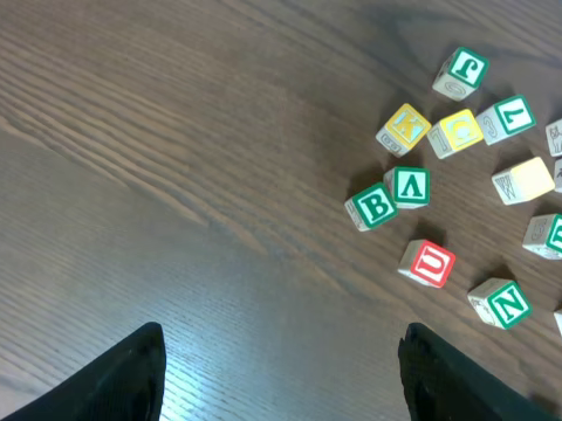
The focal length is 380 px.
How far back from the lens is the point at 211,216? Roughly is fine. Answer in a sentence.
It's 34 centimeters away.

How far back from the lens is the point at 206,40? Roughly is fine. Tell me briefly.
Around 36 centimeters.

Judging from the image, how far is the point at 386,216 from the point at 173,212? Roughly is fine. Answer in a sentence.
I get 18 centimeters.

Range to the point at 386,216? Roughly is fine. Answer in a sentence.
It's roughly 31 centimeters from the lens.

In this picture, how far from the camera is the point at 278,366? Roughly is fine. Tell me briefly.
Approximately 32 centimeters.

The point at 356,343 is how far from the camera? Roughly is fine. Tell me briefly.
33 centimeters, roughly.

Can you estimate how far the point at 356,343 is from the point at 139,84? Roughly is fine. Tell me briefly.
Roughly 30 centimeters.

